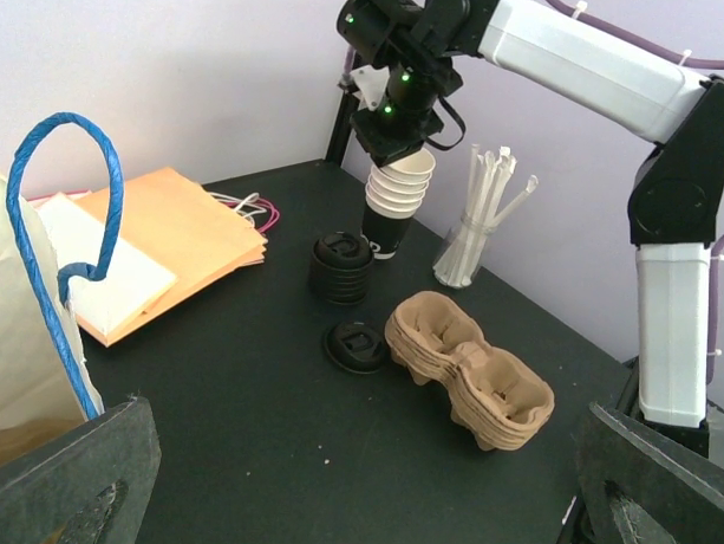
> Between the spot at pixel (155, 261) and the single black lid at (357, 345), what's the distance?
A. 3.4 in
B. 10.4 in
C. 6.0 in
B.
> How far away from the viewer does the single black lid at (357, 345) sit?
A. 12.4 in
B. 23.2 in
B.
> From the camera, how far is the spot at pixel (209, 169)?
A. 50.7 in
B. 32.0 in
B.
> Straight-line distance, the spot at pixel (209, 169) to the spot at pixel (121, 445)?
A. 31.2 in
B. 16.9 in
A.
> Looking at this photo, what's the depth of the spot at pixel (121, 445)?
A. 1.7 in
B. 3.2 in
B.
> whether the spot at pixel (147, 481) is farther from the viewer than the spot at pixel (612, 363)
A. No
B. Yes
A.
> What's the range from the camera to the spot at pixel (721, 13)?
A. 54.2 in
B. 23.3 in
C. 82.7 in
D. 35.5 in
B.
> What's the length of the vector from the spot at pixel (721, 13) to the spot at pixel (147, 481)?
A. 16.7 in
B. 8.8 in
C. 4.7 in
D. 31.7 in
D.
